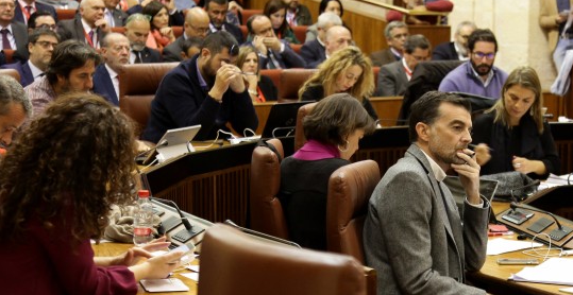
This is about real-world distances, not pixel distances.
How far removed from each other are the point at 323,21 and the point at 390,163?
11.6 feet

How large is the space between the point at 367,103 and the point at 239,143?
1068 mm

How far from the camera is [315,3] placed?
1175 cm

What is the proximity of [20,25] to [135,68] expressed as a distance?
2.07 meters

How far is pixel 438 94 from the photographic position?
3410mm

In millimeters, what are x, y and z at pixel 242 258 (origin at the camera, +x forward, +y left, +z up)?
(2026, 87, -222)

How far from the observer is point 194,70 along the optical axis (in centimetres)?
563

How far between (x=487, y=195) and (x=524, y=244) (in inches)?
22.8

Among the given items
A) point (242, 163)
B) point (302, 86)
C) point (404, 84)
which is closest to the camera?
point (242, 163)

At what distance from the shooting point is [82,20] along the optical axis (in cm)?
786

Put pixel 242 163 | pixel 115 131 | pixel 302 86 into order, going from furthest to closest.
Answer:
pixel 302 86 → pixel 242 163 → pixel 115 131

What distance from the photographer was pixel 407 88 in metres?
7.09

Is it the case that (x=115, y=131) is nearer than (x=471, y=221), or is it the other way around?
(x=115, y=131)

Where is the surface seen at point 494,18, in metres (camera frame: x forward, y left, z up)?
(9.79, -2.00, 1.24)

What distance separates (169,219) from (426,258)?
36.6 inches

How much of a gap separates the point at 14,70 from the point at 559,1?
230 inches

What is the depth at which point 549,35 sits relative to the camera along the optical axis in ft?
31.6

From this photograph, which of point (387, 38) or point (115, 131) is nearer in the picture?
point (115, 131)

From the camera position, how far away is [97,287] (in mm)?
2604

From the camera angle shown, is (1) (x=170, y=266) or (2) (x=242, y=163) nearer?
(1) (x=170, y=266)

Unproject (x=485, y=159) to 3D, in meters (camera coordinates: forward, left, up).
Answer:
(4.74, -0.93, -0.06)

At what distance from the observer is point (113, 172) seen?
2.55 meters

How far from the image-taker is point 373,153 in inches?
238
